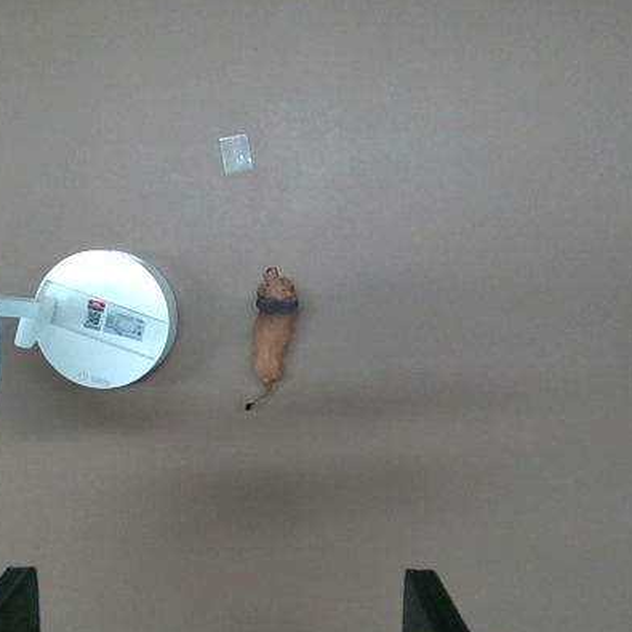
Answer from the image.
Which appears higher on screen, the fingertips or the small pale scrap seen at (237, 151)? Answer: The small pale scrap seen at (237, 151) is higher in the frame.
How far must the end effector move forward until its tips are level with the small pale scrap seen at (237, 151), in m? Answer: The small pale scrap seen at (237, 151): 0.381 m.
